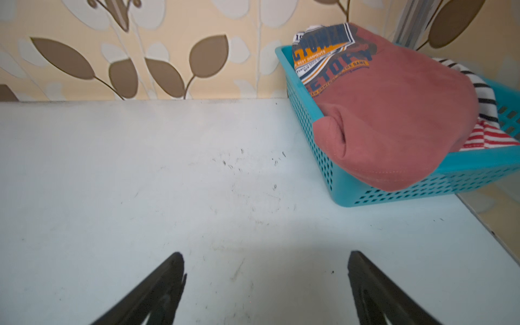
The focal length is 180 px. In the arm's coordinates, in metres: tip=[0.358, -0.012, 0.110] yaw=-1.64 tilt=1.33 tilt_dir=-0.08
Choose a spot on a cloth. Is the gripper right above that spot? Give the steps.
Cloth: at (428, 91)
Going straight down, the gripper lands at: (262, 311)
Gap right in the image ≈ 0.209 m
Gap up in the image ≈ 0.184 m
Image right, in the arm's axes = (cos(yaw), sin(yaw)) = (cos(-1.64), sin(-1.64)) = (-0.069, -0.998)
Image up, in the arm's axes = (-sin(yaw), cos(yaw)) = (0.998, -0.069)
Move = gap right * image right + gap up * image up = 0.209 * (-0.069, -0.998) + 0.184 * (0.998, -0.069) = (0.169, -0.221) m
New position = tip + move = (0.358, -0.012) + (0.169, -0.221) = (0.527, -0.233) m
Length of the move = sqrt(0.169^2 + (-0.221)^2) = 0.278 m
Lined up (within 0.02 m)? 0.278 >= 0.02, so no
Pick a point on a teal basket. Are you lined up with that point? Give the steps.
Teal basket: at (452, 181)
Going straight down, the gripper lands at: (262, 311)
Gap right in the image ≈ 0.211 m
Gap up in the image ≈ 0.097 m
Image right, in the arm's axes = (cos(yaw), sin(yaw)) = (cos(-1.64), sin(-1.64)) = (-0.069, -0.998)
Image up, in the arm's axes = (-sin(yaw), cos(yaw)) = (0.998, -0.069)
Move = gap right * image right + gap up * image up = 0.211 * (-0.069, -0.998) + 0.097 * (0.998, -0.069) = (0.082, -0.217) m
New position = tip + move = (0.358, -0.012) + (0.082, -0.217) = (0.440, -0.229) m
Length of the move = sqrt(0.082^2 + (-0.217)^2) = 0.232 m
Lined up (within 0.02 m)? 0.232 >= 0.02, so no
